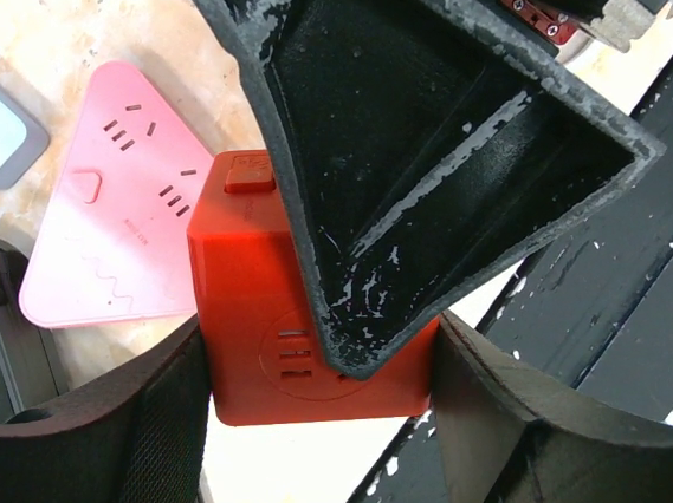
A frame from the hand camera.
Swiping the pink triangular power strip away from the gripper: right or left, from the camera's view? left
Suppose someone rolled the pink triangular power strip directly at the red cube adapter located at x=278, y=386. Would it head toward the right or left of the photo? right
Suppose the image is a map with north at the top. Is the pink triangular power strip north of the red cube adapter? yes
